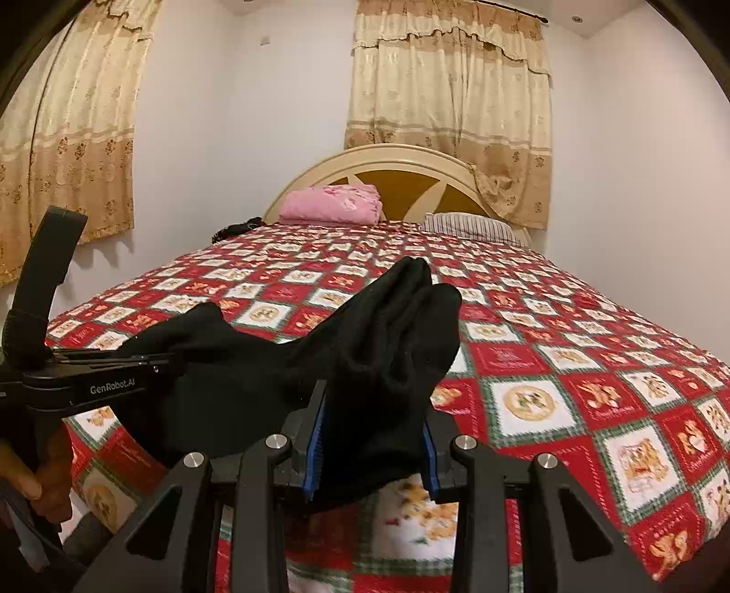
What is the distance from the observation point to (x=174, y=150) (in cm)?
132.0

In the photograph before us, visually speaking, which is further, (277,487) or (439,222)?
(439,222)

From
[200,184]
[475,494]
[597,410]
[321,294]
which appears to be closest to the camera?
[475,494]

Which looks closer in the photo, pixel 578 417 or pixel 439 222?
pixel 578 417

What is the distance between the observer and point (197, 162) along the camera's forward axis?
5.213 feet

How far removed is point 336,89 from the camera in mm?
1540

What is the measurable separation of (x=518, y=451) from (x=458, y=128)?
1992 millimetres

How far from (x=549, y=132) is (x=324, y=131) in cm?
162.1

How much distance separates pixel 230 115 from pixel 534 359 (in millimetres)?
2548

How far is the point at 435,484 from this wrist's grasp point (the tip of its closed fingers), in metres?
0.068

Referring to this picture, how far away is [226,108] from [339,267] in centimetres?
214.0

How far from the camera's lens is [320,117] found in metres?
1.638

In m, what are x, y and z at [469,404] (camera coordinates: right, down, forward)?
(0.091, 0.082, 0.232)

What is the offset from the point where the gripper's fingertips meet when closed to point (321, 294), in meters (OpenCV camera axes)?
(-0.091, -0.073, 0.403)

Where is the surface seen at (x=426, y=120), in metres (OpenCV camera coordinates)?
(0.397, -1.319, 1.558)

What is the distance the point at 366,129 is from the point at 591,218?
175.6cm

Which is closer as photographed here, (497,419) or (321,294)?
(497,419)

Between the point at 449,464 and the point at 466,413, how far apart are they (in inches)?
6.65

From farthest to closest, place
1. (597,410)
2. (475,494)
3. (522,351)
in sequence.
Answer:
(522,351) > (597,410) > (475,494)

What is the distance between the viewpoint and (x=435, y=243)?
112.9 centimetres

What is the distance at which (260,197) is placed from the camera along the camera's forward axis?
1.896 metres

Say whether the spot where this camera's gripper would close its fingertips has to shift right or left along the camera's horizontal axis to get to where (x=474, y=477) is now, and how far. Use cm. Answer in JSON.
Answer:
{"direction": "right", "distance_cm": 2.6}

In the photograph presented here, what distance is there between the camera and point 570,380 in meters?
0.243

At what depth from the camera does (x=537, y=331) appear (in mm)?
409

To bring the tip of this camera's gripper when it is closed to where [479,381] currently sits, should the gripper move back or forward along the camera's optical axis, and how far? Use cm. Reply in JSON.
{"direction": "forward", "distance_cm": 13.6}

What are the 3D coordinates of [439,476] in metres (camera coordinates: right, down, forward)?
(0.019, 0.044, 0.065)

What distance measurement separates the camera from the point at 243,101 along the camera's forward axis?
1617mm
